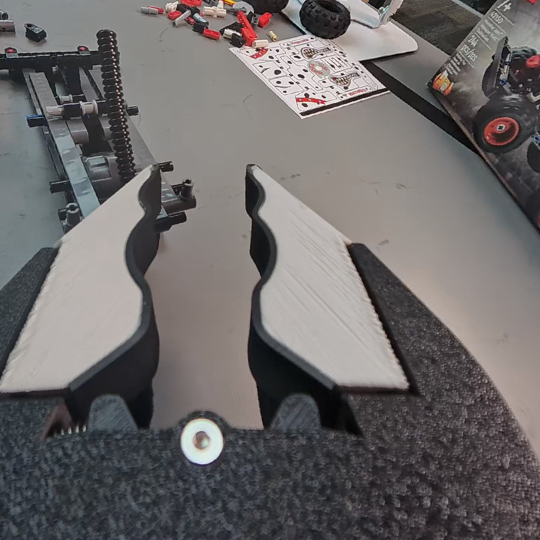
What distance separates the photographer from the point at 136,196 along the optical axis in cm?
10.5

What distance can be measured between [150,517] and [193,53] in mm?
336

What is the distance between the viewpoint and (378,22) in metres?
0.44

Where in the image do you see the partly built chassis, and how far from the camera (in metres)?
[81,114], 0.160 metres

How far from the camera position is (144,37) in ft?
0.92

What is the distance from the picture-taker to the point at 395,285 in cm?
9.1

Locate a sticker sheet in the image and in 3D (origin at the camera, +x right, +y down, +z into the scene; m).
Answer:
(307, 76), at (0.034, -0.190, 0.337)

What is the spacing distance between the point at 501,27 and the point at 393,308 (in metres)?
0.38

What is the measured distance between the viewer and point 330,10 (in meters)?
0.39

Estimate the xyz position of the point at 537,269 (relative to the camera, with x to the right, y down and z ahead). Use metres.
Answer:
(0.186, -0.008, 0.308)

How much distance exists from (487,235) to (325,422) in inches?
11.11

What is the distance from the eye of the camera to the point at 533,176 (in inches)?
12.84

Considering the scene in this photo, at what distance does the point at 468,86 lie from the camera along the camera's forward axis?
14.27 inches

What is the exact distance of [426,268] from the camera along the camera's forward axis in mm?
266

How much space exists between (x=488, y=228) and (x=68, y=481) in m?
0.33

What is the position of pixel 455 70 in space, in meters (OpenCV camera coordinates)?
(0.179, -0.204, 0.372)
